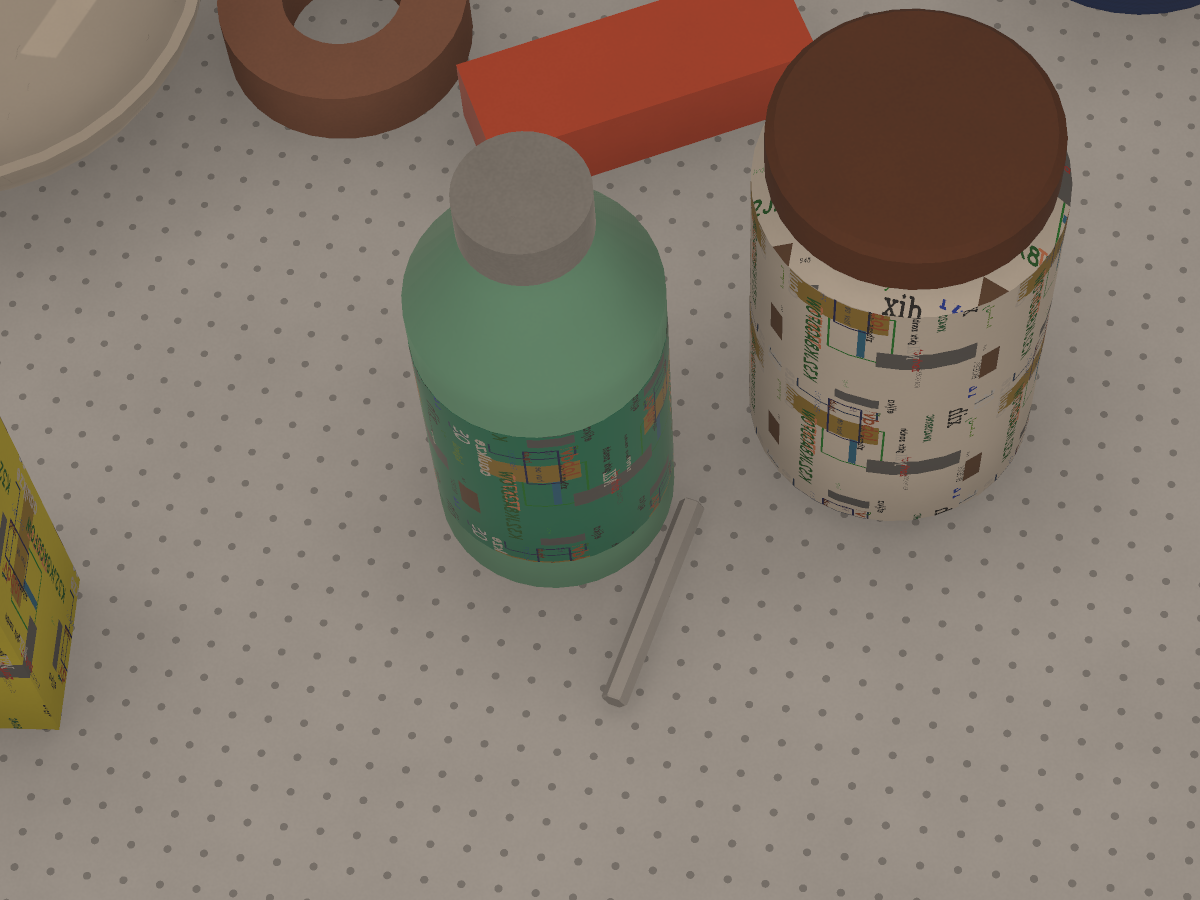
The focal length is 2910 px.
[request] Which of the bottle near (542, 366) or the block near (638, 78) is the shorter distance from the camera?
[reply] bottle
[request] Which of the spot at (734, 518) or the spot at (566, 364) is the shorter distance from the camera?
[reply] spot at (566, 364)
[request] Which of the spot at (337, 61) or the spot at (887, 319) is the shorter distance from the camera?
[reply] spot at (887, 319)
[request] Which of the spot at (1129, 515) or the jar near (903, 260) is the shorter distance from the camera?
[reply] jar near (903, 260)
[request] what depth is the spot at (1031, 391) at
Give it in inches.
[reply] 27.3
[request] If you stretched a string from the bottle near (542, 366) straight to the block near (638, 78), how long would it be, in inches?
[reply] 6.0
